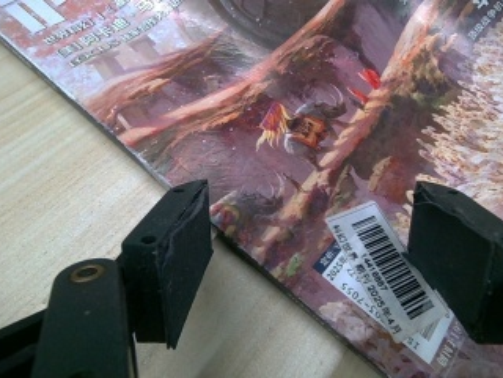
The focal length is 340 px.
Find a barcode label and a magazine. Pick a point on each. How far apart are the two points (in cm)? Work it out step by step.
Barcode label: at (409, 304), depth: about 10.3 cm
Magazine: at (313, 103), depth: about 13.5 cm
Offset across the image: about 7.4 cm
Depth offset = 13.5 - 10.3 = 3.2 cm
Distance = sqrt(offset across the image^2 + depth offset^2) = sqrt(7.4^2 + 3.2^2) = 8.1 cm
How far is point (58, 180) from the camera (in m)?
0.11
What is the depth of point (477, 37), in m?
0.17
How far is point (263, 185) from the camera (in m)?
0.12
